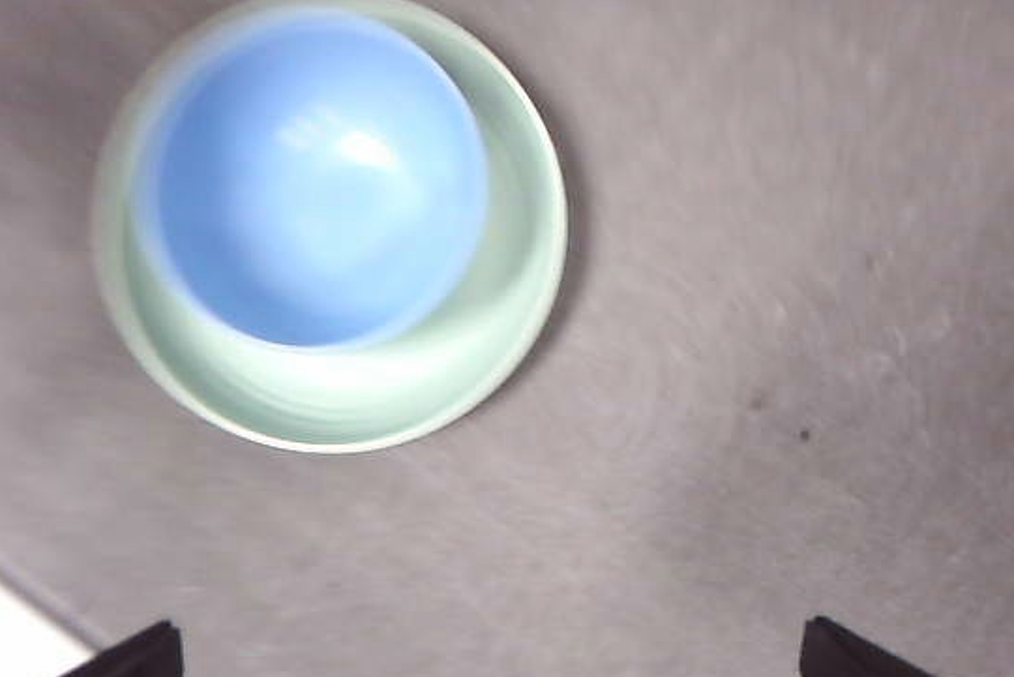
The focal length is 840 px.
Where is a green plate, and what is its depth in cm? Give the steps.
Pixel: (383, 394)
Opposite edges: (94, 224), (565, 224)
Size in the image = 565 - 94 = 471 px
Actual size ~ 22.2 cm
Depth = focal length * actual size / size in the image = 840 * 22.2 / 471 = 39.6 cm
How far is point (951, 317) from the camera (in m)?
0.372
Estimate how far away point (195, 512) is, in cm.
38.3
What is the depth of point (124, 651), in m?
0.110
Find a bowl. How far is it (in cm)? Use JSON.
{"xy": [312, 182], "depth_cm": 38.5}
